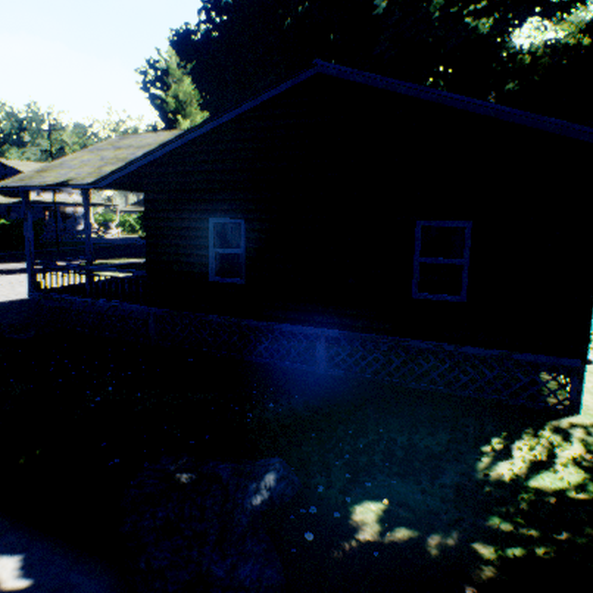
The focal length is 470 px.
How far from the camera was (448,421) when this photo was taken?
28.8ft

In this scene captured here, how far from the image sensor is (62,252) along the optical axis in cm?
4025

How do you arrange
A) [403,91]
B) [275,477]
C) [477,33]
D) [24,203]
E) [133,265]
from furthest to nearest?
[477,33] → [133,265] → [24,203] → [403,91] → [275,477]

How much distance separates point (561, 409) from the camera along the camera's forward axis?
372 inches

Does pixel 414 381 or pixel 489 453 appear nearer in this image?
pixel 489 453

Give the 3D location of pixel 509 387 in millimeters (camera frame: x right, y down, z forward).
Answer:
(4547, 1958, 10660)

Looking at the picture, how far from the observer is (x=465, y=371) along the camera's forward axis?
11.6 meters

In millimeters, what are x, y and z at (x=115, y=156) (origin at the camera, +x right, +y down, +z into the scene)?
(-5969, -4591, 14882)

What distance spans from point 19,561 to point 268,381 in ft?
18.4

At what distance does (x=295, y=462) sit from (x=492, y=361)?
4.83 metres

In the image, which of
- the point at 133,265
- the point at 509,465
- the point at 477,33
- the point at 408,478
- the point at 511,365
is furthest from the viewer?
the point at 477,33

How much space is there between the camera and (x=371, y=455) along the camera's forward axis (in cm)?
748

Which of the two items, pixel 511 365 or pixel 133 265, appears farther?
pixel 133 265

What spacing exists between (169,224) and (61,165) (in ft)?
19.3

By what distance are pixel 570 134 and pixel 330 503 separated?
7001mm

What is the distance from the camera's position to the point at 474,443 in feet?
26.4

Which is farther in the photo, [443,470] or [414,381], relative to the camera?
[414,381]

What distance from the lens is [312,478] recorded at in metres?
6.79

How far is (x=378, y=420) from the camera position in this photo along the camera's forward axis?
879cm

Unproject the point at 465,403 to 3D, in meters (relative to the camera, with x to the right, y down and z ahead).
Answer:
(3.29, 2.11, 9.69)

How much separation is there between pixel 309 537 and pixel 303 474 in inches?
55.0

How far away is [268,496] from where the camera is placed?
6174mm

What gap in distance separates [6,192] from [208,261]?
5785cm
